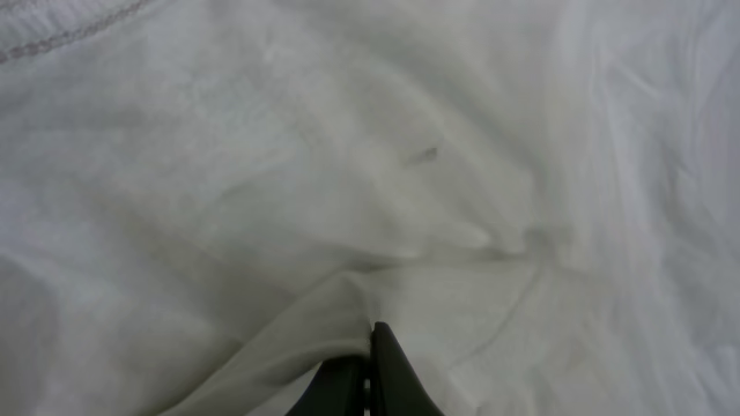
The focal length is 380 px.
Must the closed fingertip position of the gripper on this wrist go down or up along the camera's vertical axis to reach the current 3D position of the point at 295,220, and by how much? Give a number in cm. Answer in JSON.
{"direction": "up", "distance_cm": 3.1}

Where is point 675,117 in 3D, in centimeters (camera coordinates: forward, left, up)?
(17.7, -14.5, 4.4)

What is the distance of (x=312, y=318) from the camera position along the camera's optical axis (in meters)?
0.107

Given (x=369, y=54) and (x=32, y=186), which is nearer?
(x=32, y=186)

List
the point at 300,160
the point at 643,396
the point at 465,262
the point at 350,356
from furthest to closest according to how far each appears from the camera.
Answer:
the point at 643,396
the point at 465,262
the point at 300,160
the point at 350,356

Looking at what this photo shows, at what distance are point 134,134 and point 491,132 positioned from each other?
104 mm

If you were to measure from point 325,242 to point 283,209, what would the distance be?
15mm

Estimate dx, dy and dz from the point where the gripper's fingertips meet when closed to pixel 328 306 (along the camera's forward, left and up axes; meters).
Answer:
(0.014, 0.011, 0.005)

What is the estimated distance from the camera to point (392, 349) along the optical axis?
7.7 cm

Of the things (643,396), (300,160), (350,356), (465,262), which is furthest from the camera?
(643,396)

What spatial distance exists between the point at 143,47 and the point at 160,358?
0.073 meters

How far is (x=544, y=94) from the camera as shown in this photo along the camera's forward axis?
135 millimetres

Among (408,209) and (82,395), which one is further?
(408,209)

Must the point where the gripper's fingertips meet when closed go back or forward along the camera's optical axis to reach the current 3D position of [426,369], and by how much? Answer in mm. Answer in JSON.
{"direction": "forward", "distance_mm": 34}

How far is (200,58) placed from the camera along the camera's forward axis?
0.086 metres

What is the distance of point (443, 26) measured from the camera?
11.3cm

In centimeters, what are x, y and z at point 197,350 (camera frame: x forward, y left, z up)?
(9.5, 4.4, -3.6)

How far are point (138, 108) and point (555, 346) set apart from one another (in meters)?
0.175

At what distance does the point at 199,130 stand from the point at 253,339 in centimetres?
5.6

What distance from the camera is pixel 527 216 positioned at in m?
0.141

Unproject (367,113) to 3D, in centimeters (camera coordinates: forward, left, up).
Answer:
(10.6, 0.1, 2.7)

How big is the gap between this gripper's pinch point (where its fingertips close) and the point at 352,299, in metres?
0.019

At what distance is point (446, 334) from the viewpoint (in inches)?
5.16

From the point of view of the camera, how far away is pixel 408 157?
11.5 centimetres

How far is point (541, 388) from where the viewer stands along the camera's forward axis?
0.532ft

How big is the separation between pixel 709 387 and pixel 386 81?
0.980 feet

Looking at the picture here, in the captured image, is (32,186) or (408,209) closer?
(32,186)
